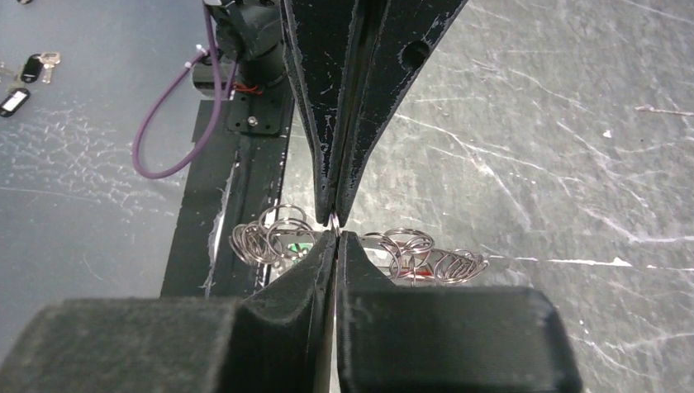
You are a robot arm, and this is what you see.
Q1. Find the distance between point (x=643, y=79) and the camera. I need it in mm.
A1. 511 mm

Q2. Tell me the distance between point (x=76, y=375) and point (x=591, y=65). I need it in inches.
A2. 25.9 in

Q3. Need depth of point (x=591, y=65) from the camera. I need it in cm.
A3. 51.9 cm

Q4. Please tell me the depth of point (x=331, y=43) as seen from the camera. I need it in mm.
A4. 97 mm

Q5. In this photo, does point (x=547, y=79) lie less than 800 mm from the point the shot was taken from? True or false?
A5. True

